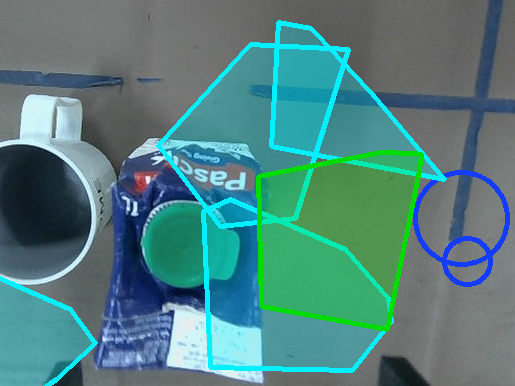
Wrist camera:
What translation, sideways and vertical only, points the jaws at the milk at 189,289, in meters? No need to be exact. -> left: 0.01; up: 0.02
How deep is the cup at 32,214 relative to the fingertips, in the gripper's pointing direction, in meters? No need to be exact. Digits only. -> 0.20
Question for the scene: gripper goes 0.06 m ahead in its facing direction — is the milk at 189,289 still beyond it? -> No
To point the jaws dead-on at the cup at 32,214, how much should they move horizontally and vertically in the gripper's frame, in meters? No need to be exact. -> left: 0.13; up: 0.03
